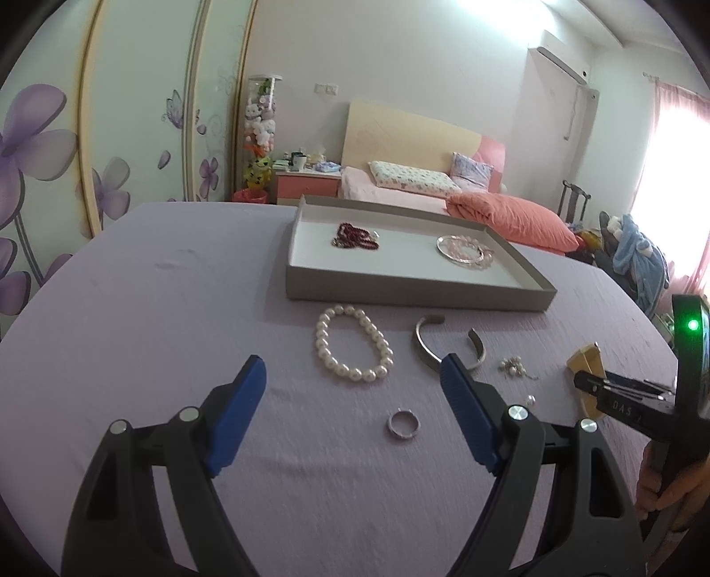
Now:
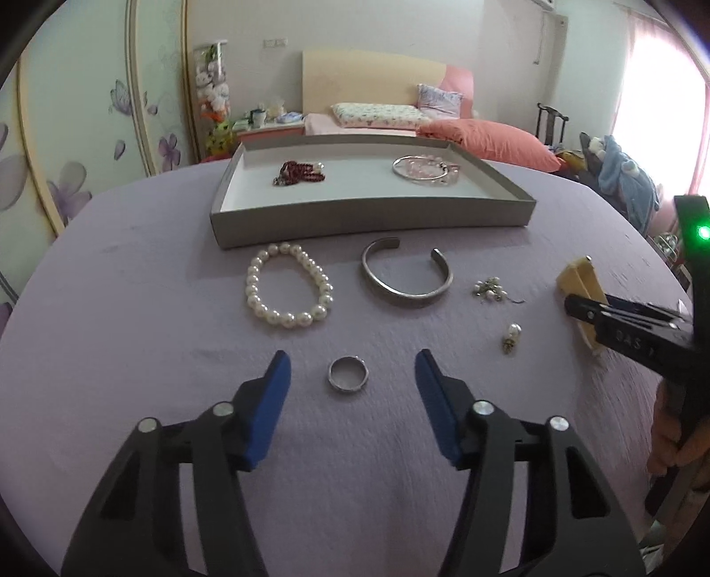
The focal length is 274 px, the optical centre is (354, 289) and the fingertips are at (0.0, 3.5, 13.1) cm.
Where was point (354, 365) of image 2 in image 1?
[408, 418]
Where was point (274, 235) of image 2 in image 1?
[339, 296]
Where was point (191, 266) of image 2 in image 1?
[257, 307]
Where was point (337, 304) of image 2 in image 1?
[394, 366]
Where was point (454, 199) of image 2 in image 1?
[491, 287]
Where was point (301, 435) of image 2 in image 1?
[363, 470]
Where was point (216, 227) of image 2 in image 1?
[289, 279]
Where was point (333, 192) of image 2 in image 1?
[390, 266]
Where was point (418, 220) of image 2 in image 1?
[460, 301]
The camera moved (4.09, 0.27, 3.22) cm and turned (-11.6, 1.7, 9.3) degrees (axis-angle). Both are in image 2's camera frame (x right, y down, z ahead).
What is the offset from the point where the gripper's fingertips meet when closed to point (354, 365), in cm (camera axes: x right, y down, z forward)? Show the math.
Match in image 1: (408, 418)
Lens distortion: too large to triangulate
Depth by eye ≈ 14.4 cm
Right of the camera = (x - centre x) · depth / focal length = (354 - 354) · 14.4 / 274 = 0.0 cm
Down from the camera = (y - centre y) · depth / focal length = (365 - 289) · 14.4 / 274 = 4.0 cm
From the fingertips = (right, down, depth) - fingertips = (0.0, 4.0, 14.4) - (0.0, 3.5, 13.1) = (0.0, 0.5, 1.3) cm
Between the fingers? maybe
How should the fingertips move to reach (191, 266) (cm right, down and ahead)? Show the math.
Match in image 1: (257, 307)
Lens distortion: too large to triangulate
Depth by eye ≈ 19.2 cm
Right of the camera ≈ -13.2 cm
Down from the camera ≈ -1.9 cm
From the fingertips = (right, down, depth) - fingertips = (-13.2, -1.9, 19.2) - (0.0, 3.5, 13.1) = (-13.2, -5.4, 6.1) cm
Between the fingers? no
